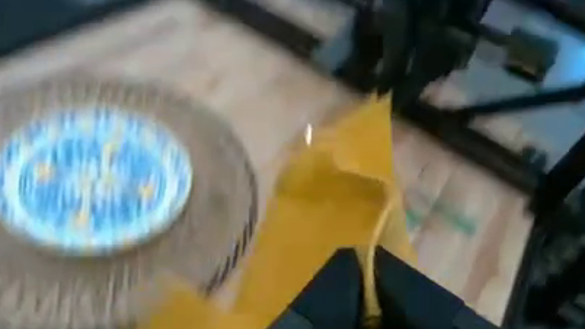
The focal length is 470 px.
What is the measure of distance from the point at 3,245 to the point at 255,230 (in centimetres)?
25.6

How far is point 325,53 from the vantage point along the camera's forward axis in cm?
83.4

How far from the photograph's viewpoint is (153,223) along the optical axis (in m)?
0.52

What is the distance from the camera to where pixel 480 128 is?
79.2cm

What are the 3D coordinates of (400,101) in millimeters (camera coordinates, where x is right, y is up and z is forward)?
(84, 49, 365)

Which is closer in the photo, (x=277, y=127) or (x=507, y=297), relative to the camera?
(x=507, y=297)

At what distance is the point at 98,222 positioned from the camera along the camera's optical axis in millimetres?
508

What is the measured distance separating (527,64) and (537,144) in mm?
542

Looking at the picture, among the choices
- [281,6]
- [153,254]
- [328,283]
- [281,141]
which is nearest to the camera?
[328,283]

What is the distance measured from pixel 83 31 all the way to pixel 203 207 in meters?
0.38

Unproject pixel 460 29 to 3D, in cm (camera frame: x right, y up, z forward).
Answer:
(12.2, 9.7, 33.8)

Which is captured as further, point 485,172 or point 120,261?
point 485,172

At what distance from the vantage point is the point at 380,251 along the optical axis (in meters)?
0.10

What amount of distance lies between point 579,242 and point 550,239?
43 millimetres

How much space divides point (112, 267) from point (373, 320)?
0.45m

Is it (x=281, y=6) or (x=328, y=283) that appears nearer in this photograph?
(x=328, y=283)

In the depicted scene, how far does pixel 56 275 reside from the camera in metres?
0.47

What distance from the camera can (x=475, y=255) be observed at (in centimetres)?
62.1

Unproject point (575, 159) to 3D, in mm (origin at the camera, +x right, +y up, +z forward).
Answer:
(402, 7, 647)

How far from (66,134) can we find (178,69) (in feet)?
0.71

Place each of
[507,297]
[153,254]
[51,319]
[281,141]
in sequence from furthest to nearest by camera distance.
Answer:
[281,141], [507,297], [153,254], [51,319]

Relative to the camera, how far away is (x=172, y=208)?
53.7cm

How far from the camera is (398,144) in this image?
2.443 feet
